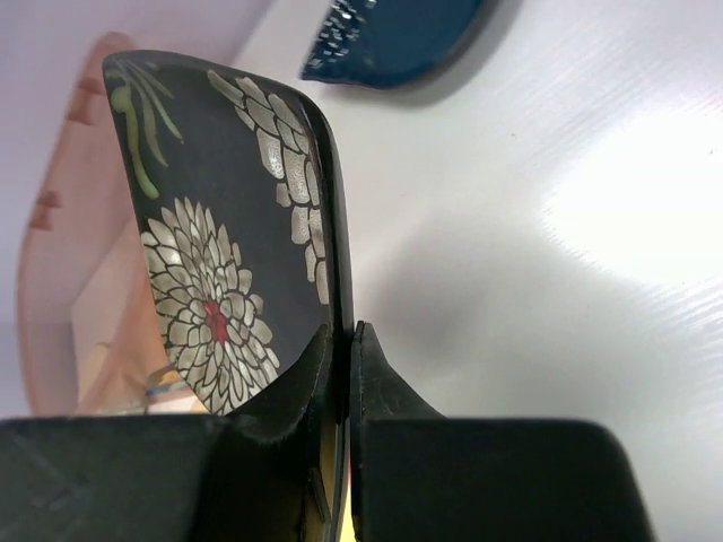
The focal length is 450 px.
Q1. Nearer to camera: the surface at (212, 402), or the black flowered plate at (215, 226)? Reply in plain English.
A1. Looking at the surface at (212, 402) and the black flowered plate at (215, 226), what sits nearer the lens is the black flowered plate at (215, 226).

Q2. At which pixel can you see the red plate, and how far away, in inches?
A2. This image doesn't seem to have a red plate in it.

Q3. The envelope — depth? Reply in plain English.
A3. No envelope in view, so I can't say.

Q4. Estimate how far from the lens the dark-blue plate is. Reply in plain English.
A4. By my estimate, the dark-blue plate is 13.9 in from the camera.

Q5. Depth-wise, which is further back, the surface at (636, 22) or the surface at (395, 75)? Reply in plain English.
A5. Of the pair the surface at (636, 22) and the surface at (395, 75), the one farther out is the surface at (395, 75).

